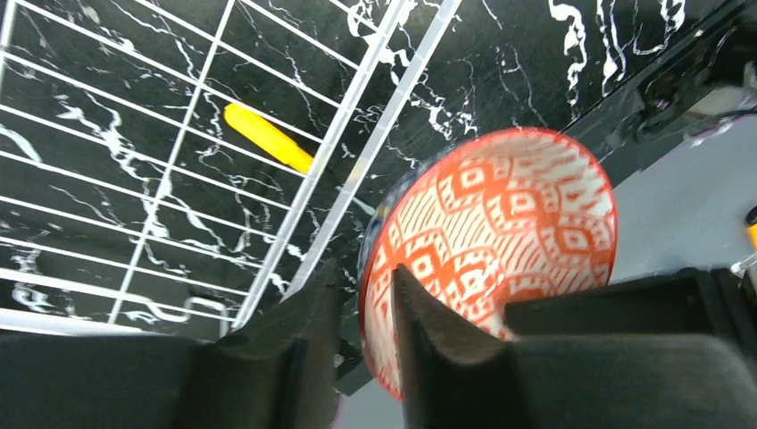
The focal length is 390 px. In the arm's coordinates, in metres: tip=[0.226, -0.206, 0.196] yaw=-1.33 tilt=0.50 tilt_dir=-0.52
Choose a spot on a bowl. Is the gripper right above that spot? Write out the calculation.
Bowl: at (495, 221)
Going straight down, the gripper lands at: (289, 135)
Offset right in the picture ≈ 0.072 m
Offset up in the picture ≈ -0.004 m
Picture right, in the arm's axes = (cos(yaw), sin(yaw)) = (cos(-1.33), sin(-1.33)) = (0.238, -0.971)
Picture up, in the arm's axes = (-sin(yaw), cos(yaw)) = (0.971, 0.238)
Move = offset right × picture right + offset up × picture up = 0.072 × (0.238, -0.971) + (-0.004) × (0.971, 0.238) = (0.013, -0.071) m
New position = tip + move = (0.226, -0.206) + (0.013, -0.071) = (0.239, -0.277) m
Length of the move = √(0.013² + (-0.071)²) = 0.072 m
Lined up (within 0.02 m)? 0.072 ≥ 0.02, so no
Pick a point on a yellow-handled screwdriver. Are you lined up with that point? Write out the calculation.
Yellow-handled screwdriver: at (251, 125)
Going straight down, the gripper lands at: (289, 135)
Offset right in the picture ≈ -0.026 m
Offset up in the picture ≈ 0.012 m
Picture right, in the arm's axes = (cos(yaw), sin(yaw)) = (cos(-1.33), sin(-1.33)) = (0.238, -0.971)
Picture up, in the arm's axes = (-sin(yaw), cos(yaw)) = (0.971, 0.238)
Move = offset right × picture right + offset up × picture up = -0.026 × (0.238, -0.971) + 0.012 × (0.971, 0.238) = (0.005, 0.028) m
New position = tip + move = (0.226, -0.206) + (0.005, 0.028) = (0.231, -0.178) m
Length of the move = √(0.005² + 0.028²) = 0.028 m
Lined up (within 0.02 m)? 0.028 ≥ 0.02, so no
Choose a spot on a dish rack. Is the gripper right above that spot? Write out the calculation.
Dish rack: at (29, 321)
Going straight down, the gripper lands at: (289, 135)
Offset right in the picture ≈ -0.214 m
Offset up in the picture ≈ -0.128 m
Picture right, in the arm's axes = (cos(yaw), sin(yaw)) = (cos(-1.33), sin(-1.33)) = (0.238, -0.971)
Picture up, in the arm's axes = (-sin(yaw), cos(yaw)) = (0.971, 0.238)
Move = offset right × picture right + offset up × picture up = -0.214 × (0.238, -0.971) + (-0.128) × (0.971, 0.238) = (-0.175, 0.177) m
New position = tip + move = (0.226, -0.206) + (-0.175, 0.177) = (0.051, -0.029) m
Length of the move = √((-0.175)² + 0.177²) = 0.249 m
Lined up (within 0.02 m)? 0.249 ≥ 0.02, so no
